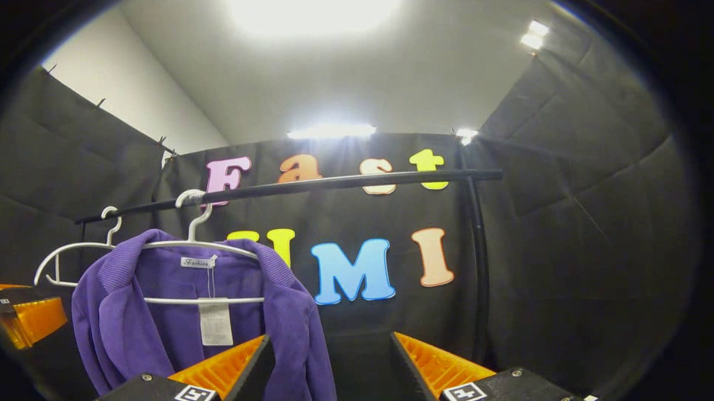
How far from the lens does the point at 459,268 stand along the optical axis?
1.000 meters

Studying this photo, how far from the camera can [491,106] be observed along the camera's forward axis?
266.0 centimetres

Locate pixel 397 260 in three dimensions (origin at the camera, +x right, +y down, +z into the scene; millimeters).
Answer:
(186, 298, 1016)

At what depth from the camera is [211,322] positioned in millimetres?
265

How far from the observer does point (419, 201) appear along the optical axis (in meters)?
1.164

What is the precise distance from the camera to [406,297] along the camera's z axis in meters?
0.937

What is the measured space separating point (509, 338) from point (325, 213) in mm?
1026

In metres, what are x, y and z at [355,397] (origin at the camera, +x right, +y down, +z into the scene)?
(0.026, 0.954, 0.690)

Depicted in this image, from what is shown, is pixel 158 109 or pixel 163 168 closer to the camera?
pixel 163 168

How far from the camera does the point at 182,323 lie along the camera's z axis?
0.232 metres

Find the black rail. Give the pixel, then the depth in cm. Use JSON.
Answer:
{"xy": [300, 186], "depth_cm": 31.6}

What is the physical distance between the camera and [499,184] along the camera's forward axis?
92.8 cm

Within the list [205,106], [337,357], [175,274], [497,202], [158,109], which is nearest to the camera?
[175,274]

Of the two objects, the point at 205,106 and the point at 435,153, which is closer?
the point at 435,153

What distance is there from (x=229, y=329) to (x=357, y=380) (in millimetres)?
815

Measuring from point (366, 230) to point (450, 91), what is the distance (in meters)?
2.465

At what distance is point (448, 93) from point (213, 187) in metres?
2.758

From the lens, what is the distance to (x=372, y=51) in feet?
6.481

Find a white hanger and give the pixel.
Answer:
(194,242)
